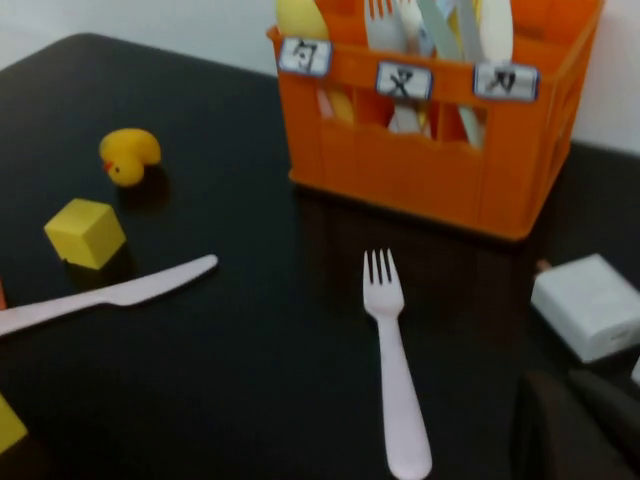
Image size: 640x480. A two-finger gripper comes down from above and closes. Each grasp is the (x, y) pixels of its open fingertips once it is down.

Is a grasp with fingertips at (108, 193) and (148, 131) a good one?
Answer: Yes

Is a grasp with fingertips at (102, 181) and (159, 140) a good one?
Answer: Yes

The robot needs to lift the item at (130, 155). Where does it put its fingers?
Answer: [[94, 175], [162, 139]]

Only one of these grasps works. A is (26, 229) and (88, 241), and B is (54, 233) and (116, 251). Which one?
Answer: B

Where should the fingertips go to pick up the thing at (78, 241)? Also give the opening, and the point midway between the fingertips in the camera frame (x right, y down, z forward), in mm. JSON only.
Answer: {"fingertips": [[49, 274], [124, 204]], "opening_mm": 81, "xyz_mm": [-169, -12, 449]}

